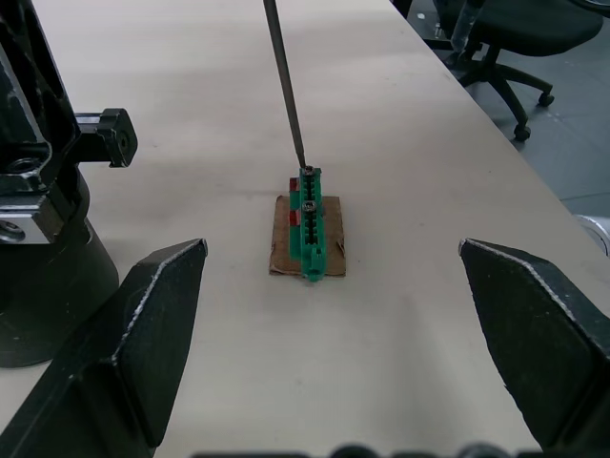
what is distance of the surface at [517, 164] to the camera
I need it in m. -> 0.173
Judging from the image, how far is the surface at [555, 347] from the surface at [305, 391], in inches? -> 2.5
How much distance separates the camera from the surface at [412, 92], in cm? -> 22.2
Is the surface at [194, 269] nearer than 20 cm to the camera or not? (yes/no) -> Yes
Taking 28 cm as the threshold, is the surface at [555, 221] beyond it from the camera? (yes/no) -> No
